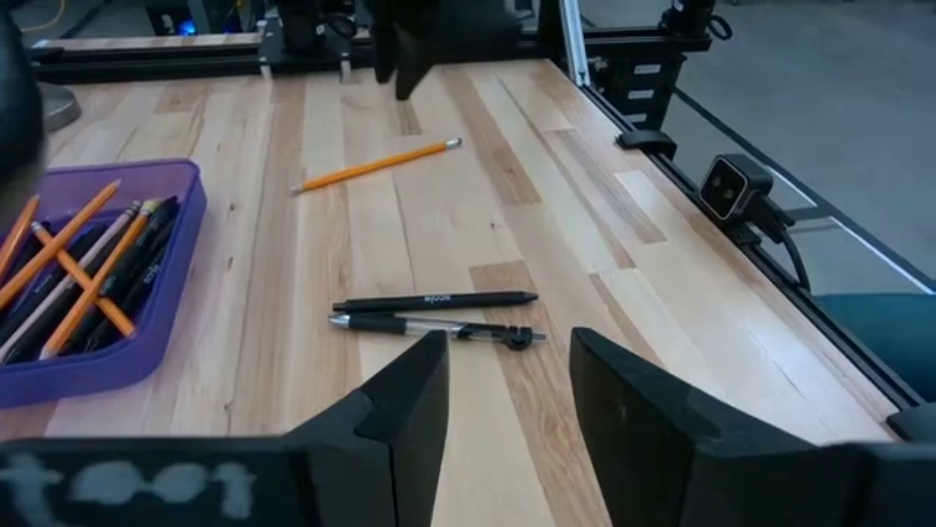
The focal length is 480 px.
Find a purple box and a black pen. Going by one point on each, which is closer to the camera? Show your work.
Purple box: at (106, 371), depth ≈ 26.5 cm
Black pen: at (512, 335), depth ≈ 31.4 cm
Comparison: 26.5 < 31.4
Closer to the camera: purple box
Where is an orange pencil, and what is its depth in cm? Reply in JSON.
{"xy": [440, 147], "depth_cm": 51.2}
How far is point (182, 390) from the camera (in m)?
0.284
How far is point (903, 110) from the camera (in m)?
2.595
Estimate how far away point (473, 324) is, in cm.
32.0
